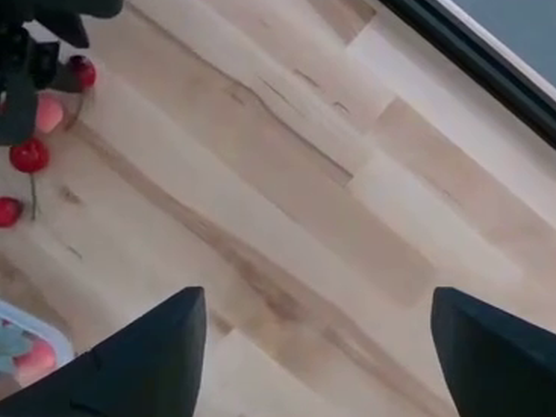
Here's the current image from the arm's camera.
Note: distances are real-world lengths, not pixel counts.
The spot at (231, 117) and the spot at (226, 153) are 3 centimetres apart.
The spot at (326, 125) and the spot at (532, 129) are 17 centimetres apart.
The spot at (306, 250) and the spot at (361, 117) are 11 centimetres apart.
